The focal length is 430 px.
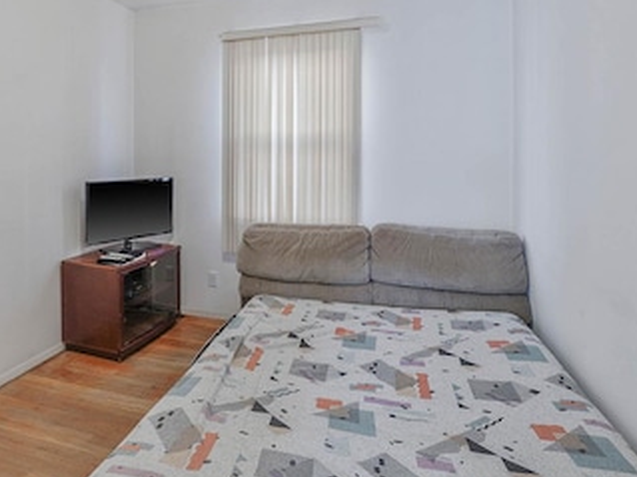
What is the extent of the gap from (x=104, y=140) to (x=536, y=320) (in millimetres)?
3169

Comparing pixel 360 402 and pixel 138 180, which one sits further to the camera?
pixel 138 180

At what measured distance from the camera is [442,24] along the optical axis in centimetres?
310

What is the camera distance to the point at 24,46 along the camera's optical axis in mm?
2282

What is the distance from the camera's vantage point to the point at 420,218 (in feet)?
11.0

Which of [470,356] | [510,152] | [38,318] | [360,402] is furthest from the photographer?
[510,152]

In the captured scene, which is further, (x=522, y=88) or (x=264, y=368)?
(x=522, y=88)

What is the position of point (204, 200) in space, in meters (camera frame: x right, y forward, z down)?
(-1.01, 3.56, -0.35)

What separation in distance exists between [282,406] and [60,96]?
2.48 m

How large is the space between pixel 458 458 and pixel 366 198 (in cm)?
209

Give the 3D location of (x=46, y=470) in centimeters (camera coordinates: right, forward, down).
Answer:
(-122, 190, 100)

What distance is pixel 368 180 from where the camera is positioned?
3356 millimetres

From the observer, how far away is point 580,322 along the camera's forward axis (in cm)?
221

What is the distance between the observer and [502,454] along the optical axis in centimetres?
157

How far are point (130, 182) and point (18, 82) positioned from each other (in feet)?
3.40

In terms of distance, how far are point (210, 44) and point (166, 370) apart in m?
2.51

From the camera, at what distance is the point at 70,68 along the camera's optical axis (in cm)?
269

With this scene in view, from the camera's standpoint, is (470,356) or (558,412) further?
(470,356)

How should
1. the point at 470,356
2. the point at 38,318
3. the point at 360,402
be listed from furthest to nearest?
the point at 38,318
the point at 470,356
the point at 360,402

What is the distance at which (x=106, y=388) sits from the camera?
2.57 metres

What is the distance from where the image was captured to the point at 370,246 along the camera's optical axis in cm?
309

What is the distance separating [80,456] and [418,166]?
2700mm

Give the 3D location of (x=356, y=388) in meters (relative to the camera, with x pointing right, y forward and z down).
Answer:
(0.11, 1.87, 0.55)
